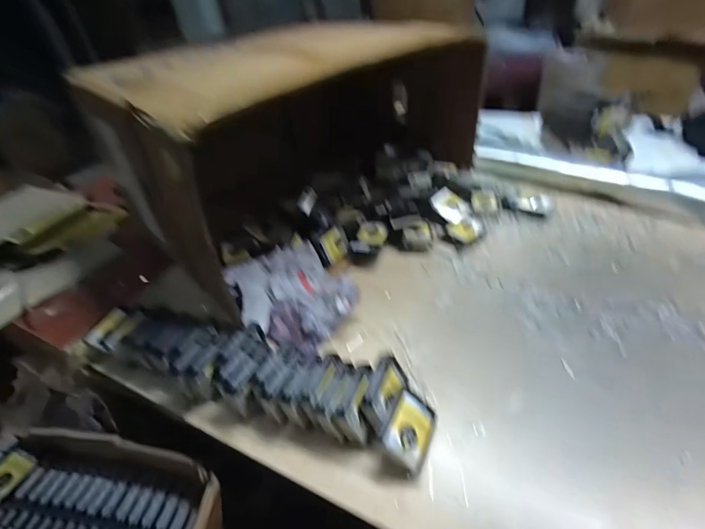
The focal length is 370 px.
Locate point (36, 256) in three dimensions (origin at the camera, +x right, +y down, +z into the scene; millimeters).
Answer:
(-646, -17, 757)

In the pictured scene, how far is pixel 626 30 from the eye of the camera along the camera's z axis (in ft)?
5.469

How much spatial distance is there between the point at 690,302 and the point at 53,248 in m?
1.102

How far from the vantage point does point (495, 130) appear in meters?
1.012

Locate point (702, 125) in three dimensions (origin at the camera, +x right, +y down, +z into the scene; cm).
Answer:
(75.5, -29.9, 79.9)

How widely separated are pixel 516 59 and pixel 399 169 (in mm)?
1705

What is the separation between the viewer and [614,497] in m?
0.358

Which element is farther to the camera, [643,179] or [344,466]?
[643,179]

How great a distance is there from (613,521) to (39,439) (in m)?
0.718

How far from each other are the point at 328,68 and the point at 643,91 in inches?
84.16

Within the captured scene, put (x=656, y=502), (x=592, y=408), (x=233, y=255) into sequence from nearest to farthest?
(x=656, y=502), (x=592, y=408), (x=233, y=255)

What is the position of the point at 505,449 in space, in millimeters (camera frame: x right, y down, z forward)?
(166, 200, 401)

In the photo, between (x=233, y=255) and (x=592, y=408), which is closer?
(x=592, y=408)

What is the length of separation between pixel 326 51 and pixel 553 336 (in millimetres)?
542

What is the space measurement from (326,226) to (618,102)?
701 millimetres

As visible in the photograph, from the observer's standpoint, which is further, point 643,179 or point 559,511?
point 643,179

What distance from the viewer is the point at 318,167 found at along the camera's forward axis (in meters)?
0.803

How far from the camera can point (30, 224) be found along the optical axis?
2.535 feet

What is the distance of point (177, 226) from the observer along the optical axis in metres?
0.555

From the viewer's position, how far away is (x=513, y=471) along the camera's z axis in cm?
38.4

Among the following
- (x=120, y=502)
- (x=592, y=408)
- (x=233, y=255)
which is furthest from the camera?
(x=233, y=255)

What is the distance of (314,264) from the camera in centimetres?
62.4

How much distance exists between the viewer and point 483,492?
1.222ft
